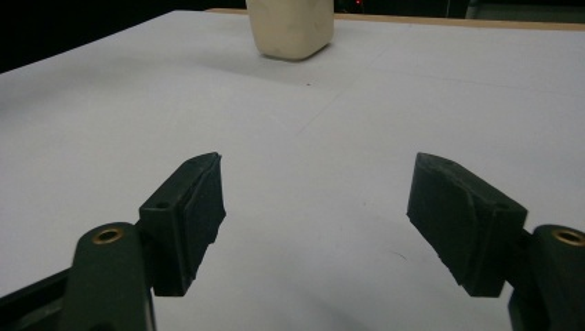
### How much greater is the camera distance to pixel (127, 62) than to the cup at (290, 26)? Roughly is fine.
about 11 cm

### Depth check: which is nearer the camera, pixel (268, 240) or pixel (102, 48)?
pixel (268, 240)

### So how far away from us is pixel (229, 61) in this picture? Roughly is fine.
about 38 cm

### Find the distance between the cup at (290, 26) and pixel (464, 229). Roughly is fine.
about 30 cm

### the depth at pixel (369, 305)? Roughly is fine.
about 13 cm

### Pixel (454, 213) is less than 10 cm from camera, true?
yes

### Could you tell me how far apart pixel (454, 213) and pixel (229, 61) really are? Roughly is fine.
about 35 cm

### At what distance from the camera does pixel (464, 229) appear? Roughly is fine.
about 7 cm

